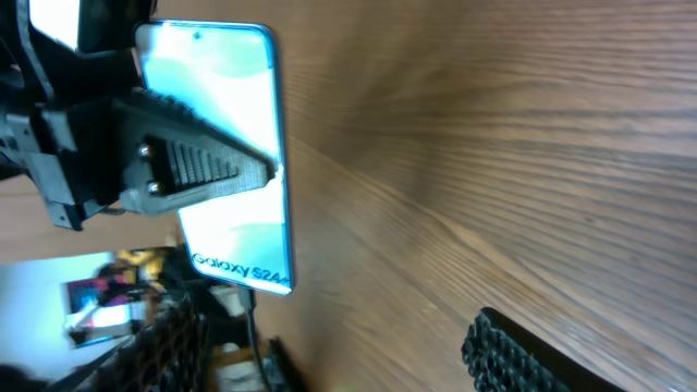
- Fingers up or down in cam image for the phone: Up
